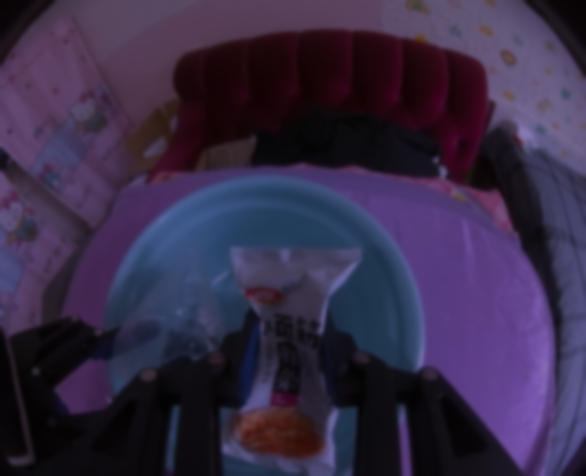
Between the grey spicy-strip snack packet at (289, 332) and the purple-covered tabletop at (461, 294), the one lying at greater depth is the purple-covered tabletop.
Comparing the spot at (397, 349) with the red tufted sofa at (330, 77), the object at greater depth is the red tufted sofa at (330, 77).
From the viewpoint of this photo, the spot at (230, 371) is 7 centimetres away.
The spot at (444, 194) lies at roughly 28 centimetres from the camera.
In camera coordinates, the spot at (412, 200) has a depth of 28 centimetres.
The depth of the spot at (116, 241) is 31 centimetres.
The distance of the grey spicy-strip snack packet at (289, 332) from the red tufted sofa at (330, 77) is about 81 centimetres.
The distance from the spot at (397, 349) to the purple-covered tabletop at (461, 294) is 14 centimetres.
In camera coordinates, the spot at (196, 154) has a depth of 80 centimetres.
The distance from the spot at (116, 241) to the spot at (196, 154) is 59 centimetres.
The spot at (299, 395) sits 9 centimetres from the camera.
